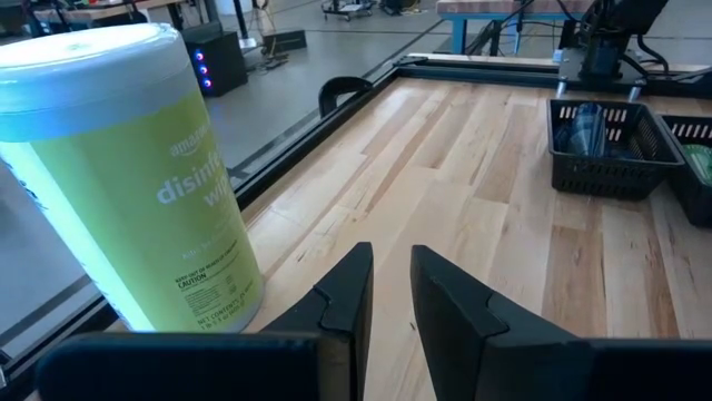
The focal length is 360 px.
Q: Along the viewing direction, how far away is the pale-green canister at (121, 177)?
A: 7.2 inches
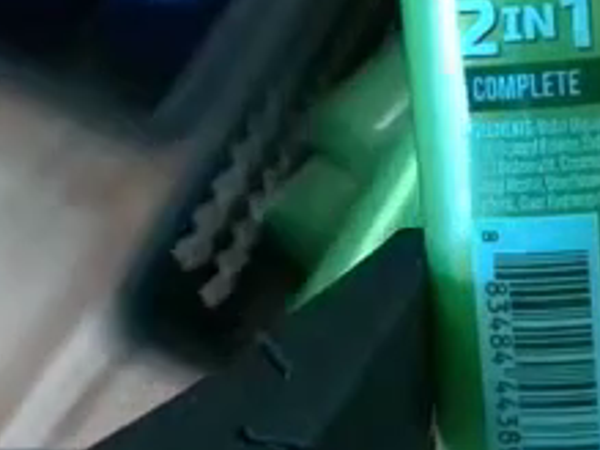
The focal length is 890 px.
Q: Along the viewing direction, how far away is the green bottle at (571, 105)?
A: 3.2 inches
